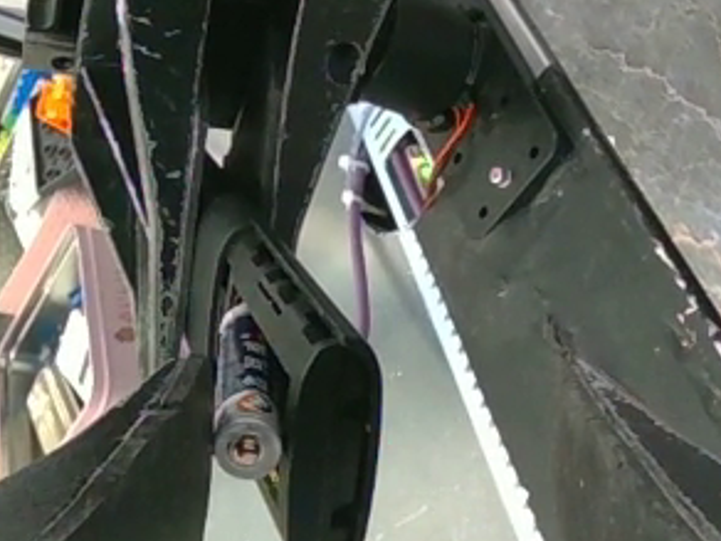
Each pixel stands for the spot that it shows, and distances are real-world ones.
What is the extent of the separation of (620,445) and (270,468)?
0.063m

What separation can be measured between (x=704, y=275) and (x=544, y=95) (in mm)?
137

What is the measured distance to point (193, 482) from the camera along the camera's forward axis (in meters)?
0.131

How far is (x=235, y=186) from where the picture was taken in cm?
23.9

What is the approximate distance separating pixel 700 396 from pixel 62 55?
26.5 cm

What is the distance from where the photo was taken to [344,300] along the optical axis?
2.003 feet

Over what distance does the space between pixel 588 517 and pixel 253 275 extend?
0.281 ft

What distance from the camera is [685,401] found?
0.406 meters

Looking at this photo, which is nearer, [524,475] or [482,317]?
[524,475]

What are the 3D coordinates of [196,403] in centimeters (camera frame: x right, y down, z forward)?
(-2.0, 1.6, 13.3)

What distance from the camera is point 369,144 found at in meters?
0.624

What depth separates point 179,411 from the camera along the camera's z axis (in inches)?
4.80

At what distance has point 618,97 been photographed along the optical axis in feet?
1.537

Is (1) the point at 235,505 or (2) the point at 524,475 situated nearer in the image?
(2) the point at 524,475

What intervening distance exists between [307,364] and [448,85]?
1.323 feet

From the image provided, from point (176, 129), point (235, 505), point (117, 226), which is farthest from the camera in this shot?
point (235, 505)

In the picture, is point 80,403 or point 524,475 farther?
point 80,403

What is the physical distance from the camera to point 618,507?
0.101 meters

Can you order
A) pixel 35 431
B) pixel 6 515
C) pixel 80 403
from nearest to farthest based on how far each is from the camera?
pixel 6 515 < pixel 80 403 < pixel 35 431

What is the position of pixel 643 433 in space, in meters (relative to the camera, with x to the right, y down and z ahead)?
(0.029, 0.017, 0.110)

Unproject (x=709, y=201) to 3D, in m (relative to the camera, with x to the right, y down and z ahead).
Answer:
(0.138, -0.027, 0.416)

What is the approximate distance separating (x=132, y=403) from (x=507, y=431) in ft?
1.225

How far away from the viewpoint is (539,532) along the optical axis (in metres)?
0.450
